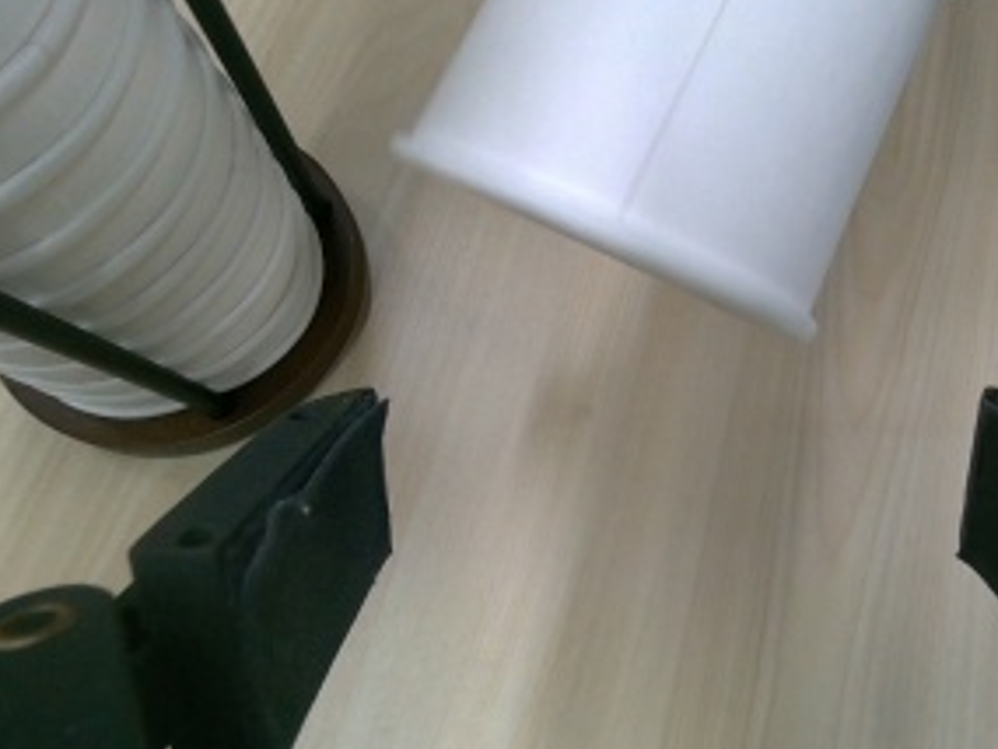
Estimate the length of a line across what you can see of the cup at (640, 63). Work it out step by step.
Real size ≈ 6.5 cm
Opposite edges: (486, 5), (872, 151)
Size in the image = √((872 - 486)² + (151 - 5)²) = 413 px
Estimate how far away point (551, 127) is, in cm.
10.5
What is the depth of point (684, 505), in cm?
22.1
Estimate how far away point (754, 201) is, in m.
0.109
